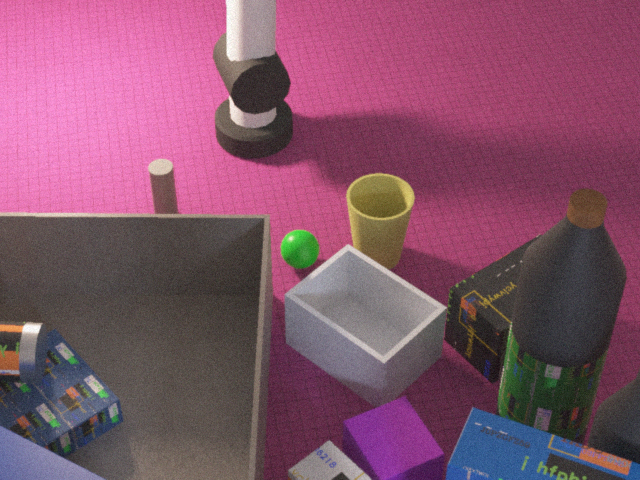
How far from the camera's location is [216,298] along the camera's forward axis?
1.306 m

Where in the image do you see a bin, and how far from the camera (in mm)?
(369,319), 1285 mm

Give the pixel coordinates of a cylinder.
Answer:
(163,187)

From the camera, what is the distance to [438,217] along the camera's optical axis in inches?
55.08

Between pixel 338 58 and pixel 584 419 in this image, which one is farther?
pixel 338 58

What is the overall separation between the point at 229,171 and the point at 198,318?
0.782 ft

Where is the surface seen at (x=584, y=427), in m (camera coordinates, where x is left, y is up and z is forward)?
(-0.248, -0.176, 1.131)

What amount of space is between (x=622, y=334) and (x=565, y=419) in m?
0.209

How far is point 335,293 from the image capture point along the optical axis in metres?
1.282

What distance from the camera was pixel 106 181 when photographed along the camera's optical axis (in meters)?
1.443

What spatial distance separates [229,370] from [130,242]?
16.8 cm

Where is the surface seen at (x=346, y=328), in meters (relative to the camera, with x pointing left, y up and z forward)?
(-0.028, -0.093, 1.276)

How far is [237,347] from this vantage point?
1.257 metres

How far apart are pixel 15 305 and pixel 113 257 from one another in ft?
0.412

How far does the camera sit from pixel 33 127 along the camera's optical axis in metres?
1.514

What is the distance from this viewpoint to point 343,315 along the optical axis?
1289mm

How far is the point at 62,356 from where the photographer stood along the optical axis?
1204 millimetres

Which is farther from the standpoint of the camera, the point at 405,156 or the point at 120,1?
the point at 120,1

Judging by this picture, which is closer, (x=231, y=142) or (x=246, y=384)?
(x=246, y=384)
